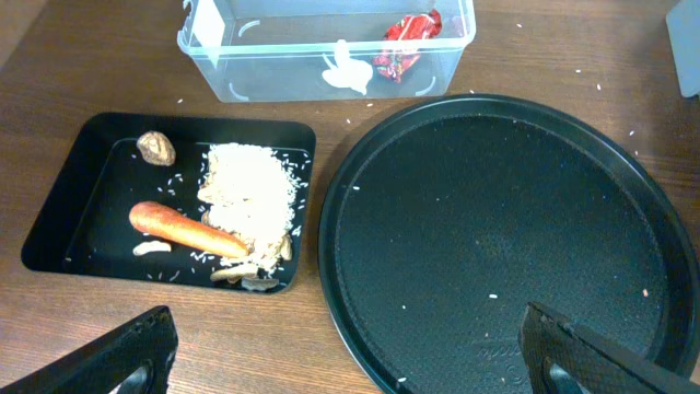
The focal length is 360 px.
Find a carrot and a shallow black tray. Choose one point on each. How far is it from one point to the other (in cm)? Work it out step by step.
Carrot: pixel (159, 220), depth ≈ 35.1 cm
Shallow black tray: pixel (83, 239), depth ≈ 38.2 cm
Gap across the image ≈ 10.2 cm
Depth gap = 38.2 - 35.1 = 3.1 cm
Total distance = √(gap across the image² + depth gap²) = √(10.2² + 3.1²) = 10.7 cm
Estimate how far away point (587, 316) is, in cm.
33.5
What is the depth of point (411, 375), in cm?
31.7
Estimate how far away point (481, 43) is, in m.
0.487
